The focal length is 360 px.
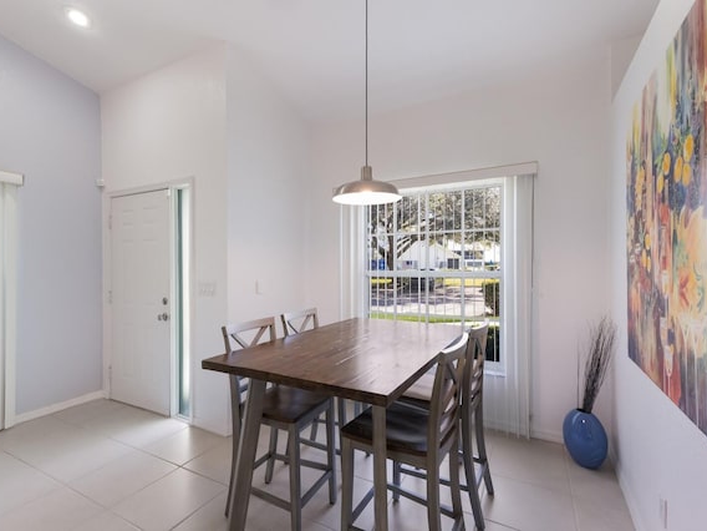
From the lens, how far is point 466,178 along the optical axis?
304 centimetres

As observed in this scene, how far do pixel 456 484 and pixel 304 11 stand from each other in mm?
3007

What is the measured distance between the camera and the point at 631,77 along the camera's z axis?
79.1 inches

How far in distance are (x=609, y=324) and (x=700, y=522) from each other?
60.9 inches

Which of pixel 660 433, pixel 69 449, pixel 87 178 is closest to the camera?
pixel 660 433

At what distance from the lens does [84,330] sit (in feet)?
11.5

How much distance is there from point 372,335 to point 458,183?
5.28 ft

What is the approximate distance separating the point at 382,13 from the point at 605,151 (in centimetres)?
183

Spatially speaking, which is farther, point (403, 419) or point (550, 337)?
point (550, 337)

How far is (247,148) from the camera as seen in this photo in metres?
3.06

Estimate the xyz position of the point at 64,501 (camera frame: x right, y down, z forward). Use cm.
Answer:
(-168, 137, 205)

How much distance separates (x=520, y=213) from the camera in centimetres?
286

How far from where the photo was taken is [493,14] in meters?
2.40

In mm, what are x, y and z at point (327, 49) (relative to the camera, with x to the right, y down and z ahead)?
(-207, -1714, 2876)

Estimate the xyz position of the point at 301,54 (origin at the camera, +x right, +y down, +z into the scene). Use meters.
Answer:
(-0.43, -1.73, 2.96)

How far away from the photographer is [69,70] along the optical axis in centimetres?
330

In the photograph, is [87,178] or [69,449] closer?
[69,449]

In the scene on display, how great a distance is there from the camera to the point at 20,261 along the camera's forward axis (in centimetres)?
306

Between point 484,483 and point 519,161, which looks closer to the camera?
point 484,483

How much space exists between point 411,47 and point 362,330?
2.14 metres

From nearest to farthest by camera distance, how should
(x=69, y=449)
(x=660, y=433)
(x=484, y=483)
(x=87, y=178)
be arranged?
(x=660, y=433), (x=484, y=483), (x=69, y=449), (x=87, y=178)

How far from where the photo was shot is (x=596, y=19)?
2.36 metres

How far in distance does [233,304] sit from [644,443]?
2.69 metres
